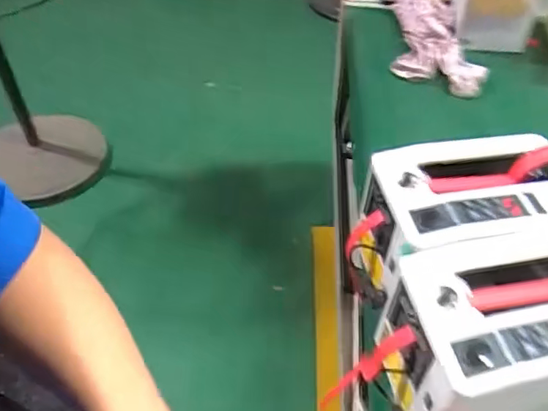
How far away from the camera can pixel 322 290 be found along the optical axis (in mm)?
1395

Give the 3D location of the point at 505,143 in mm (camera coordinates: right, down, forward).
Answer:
(261, -69, 589)

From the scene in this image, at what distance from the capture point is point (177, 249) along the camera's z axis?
1.630 metres

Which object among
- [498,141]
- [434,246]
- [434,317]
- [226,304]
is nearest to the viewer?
[434,317]

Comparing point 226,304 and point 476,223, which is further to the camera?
point 226,304

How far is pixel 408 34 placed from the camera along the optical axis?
3.254 feet

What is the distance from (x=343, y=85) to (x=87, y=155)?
0.946m

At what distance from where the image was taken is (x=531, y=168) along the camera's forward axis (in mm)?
564

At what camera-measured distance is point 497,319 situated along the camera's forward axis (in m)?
0.441

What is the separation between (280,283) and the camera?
1478 mm

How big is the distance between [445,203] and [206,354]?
108.4 centimetres

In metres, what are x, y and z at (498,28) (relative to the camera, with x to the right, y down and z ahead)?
(0.407, -0.320, 0.946)

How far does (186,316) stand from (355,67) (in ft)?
2.658

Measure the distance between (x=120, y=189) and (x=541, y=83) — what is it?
1.327m

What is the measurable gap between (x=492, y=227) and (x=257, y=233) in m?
1.125

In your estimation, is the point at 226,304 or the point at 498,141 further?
the point at 226,304

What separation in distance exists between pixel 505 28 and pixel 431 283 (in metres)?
0.683

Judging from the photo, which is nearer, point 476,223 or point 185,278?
point 476,223

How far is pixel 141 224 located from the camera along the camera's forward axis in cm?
173.0

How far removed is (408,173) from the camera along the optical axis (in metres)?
0.552

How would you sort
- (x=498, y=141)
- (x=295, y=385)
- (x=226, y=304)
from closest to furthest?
(x=498, y=141)
(x=295, y=385)
(x=226, y=304)

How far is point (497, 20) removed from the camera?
0.946 meters

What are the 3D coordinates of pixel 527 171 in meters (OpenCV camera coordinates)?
(0.275, -0.036, 0.566)
